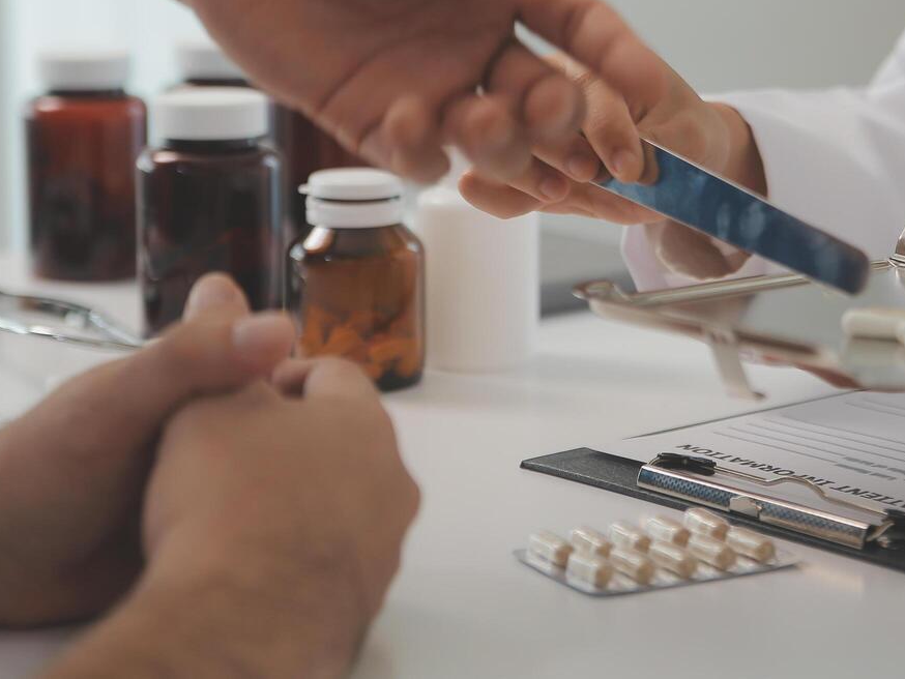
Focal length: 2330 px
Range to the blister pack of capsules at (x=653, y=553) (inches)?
30.5 in
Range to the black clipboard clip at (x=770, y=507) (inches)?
32.0 in
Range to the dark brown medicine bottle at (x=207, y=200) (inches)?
43.4 in
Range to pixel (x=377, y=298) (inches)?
39.7 in
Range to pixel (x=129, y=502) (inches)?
28.0 in
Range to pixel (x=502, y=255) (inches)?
42.4 in
